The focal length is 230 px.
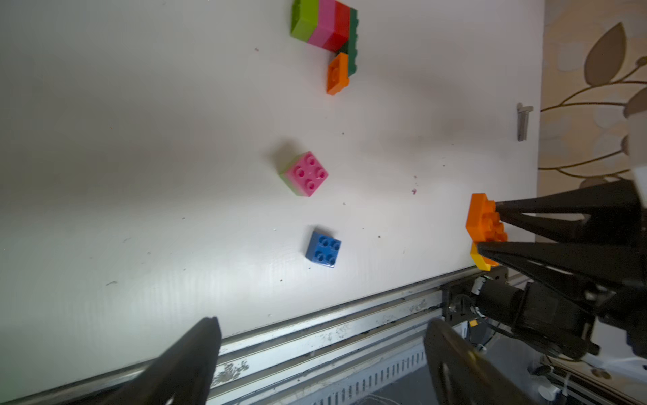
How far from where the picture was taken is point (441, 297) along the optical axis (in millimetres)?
381

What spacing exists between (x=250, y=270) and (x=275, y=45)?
0.23 m

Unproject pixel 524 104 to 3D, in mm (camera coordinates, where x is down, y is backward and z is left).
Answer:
(-192, -476, -431)

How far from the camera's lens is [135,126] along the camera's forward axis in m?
0.19

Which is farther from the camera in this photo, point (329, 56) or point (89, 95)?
point (329, 56)

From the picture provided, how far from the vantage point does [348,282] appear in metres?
0.30

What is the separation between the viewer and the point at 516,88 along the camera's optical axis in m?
0.46

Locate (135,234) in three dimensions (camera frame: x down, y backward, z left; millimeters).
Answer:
(26, -195, 161)

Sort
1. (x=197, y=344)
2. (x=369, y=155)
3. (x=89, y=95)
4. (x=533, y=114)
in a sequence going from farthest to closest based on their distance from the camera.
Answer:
(x=533, y=114) > (x=369, y=155) > (x=89, y=95) > (x=197, y=344)

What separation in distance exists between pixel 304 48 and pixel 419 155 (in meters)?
0.21

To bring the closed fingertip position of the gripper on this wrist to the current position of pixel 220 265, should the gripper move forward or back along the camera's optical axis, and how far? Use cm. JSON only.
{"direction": "forward", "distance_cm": 13.1}

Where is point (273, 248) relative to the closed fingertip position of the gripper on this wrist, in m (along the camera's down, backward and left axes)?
(-0.002, -0.155, 0.054)

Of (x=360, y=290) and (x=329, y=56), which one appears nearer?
(x=329, y=56)

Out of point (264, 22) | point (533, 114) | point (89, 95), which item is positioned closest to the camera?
point (89, 95)

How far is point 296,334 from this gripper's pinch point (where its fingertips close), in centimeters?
20.1

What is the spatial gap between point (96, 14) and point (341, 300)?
0.35m

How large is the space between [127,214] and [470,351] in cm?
24.8

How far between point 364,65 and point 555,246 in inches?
10.23

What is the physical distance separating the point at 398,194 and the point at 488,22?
360 millimetres

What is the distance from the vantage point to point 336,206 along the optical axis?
28.3cm

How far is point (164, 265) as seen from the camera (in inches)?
8.09

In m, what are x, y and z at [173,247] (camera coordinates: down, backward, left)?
(0.040, -0.208, 0.137)

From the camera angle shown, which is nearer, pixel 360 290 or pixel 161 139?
pixel 161 139

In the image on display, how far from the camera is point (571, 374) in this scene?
52.7 cm

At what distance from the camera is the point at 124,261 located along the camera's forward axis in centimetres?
19.3

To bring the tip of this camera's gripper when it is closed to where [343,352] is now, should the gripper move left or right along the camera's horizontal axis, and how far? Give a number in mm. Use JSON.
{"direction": "right", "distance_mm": 29}

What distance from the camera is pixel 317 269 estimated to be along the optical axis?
0.904 feet
